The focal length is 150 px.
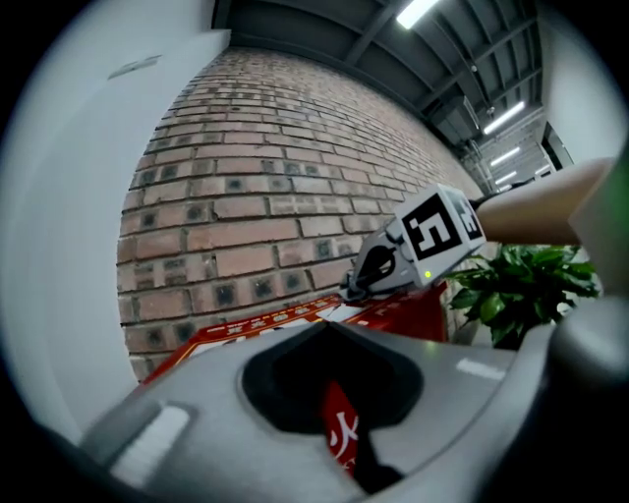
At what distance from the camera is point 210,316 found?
21.8cm

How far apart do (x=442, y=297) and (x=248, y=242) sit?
0.752m

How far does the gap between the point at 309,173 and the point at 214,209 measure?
26.0 cm

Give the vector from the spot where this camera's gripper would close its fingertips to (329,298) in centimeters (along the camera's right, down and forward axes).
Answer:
(0.9, 4.2, 17.1)

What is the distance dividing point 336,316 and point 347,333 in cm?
8.9

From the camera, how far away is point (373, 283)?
0.721 feet

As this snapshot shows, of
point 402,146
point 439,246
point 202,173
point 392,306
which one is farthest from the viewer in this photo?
point 402,146

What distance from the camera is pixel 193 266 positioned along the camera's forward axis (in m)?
0.225

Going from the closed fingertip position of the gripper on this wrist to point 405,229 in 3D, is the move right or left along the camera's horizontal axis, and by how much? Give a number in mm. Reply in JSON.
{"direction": "right", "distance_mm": 83}

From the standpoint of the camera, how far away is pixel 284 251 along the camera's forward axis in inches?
12.08

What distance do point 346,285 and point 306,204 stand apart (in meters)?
0.217

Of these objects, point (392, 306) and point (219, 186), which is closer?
point (392, 306)

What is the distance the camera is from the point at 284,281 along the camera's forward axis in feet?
0.957

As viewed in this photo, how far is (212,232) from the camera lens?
255 mm

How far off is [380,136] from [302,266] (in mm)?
853

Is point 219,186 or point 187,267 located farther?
point 219,186

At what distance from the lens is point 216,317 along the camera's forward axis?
22.2 centimetres

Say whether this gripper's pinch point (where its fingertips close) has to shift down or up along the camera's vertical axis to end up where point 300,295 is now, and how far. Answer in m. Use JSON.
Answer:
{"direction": "down", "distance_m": 0.042}

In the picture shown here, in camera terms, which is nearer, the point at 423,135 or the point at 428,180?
the point at 428,180

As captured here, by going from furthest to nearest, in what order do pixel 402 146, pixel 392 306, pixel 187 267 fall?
pixel 402 146
pixel 187 267
pixel 392 306

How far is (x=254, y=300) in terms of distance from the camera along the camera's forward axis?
258mm

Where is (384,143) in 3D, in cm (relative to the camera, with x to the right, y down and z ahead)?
(34.3, -56.9, 66.5)

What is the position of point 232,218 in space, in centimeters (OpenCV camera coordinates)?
(-18.3, -6.4, 27.7)

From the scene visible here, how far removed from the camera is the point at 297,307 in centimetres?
25.4

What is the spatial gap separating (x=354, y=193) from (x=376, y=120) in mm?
781

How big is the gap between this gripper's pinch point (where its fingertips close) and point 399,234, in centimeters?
11.8

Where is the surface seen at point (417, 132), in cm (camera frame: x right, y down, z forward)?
(103.8, -127.1, 118.3)
